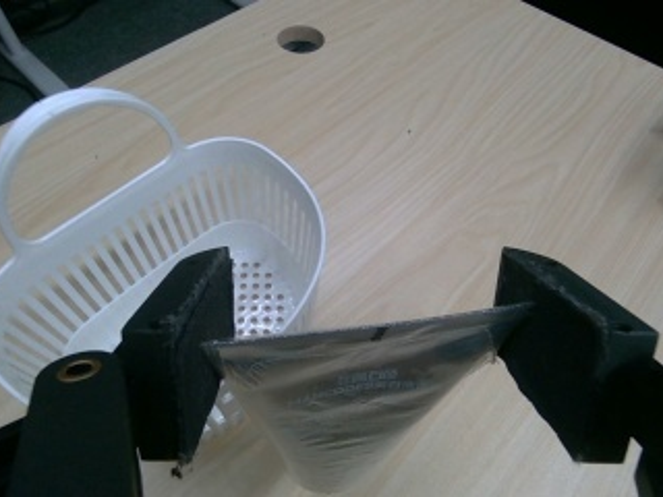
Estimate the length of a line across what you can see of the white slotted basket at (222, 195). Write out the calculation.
True size ≈ 13.9 cm
Edges: (14, 254), (300, 179)
Size in pixels = sqrt((300 - 14)^2 + (254 - 179)^2) = 296 px
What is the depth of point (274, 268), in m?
0.318
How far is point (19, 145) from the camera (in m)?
0.174
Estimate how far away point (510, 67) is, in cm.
46.6
